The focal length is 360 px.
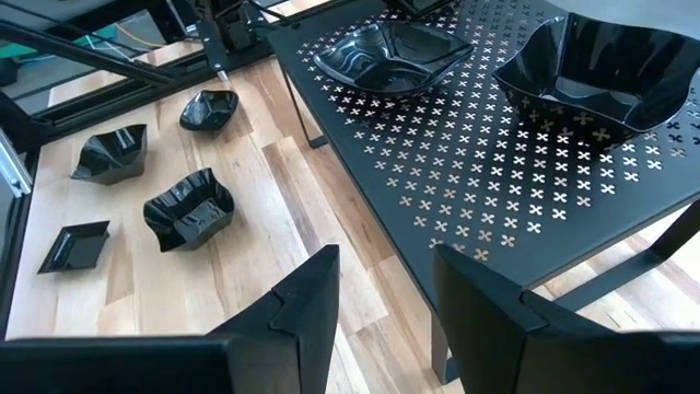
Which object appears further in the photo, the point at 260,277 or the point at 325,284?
the point at 260,277

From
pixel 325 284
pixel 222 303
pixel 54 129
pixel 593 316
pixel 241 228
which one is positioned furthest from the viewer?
pixel 54 129

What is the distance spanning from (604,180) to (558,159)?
0.084ft

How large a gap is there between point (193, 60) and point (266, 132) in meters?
0.25

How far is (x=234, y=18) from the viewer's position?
0.57 meters

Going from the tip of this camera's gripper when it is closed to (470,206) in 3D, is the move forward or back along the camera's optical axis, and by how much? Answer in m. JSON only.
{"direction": "forward", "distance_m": 0.084}

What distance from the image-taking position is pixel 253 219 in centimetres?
40.7

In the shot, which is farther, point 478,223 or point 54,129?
point 54,129

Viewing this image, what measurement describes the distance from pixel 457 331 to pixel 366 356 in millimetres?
238

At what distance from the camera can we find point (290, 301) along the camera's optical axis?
0.225 feet

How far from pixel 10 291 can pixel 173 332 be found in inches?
8.78

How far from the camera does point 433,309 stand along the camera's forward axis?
16.6cm

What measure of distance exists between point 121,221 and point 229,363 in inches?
19.19

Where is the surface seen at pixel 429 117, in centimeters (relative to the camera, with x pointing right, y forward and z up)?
(4.9, 24.2, 5.4)

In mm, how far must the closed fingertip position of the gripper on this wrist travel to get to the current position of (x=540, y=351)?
58

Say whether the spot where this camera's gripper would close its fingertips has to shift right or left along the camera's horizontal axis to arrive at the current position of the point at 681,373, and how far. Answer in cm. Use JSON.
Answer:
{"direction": "right", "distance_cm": 2.3}

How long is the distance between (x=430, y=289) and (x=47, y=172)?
60.6 cm

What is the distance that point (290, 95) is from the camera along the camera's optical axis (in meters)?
0.54

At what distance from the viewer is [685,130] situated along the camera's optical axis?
0.661 ft

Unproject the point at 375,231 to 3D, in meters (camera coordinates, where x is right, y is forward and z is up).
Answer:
(0.020, 0.372, -0.036)

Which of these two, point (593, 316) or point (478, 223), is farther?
point (593, 316)

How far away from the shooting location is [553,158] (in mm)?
204

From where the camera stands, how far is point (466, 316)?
0.261 feet

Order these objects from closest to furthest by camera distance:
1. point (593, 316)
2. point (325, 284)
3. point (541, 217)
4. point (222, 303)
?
point (325, 284), point (541, 217), point (593, 316), point (222, 303)

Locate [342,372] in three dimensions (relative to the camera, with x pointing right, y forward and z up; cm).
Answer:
(-1.2, 29.4, -14.7)

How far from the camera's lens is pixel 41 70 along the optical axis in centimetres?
264.2

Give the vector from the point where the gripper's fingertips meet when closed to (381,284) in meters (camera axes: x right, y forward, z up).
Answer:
(0.013, 0.227, -0.064)
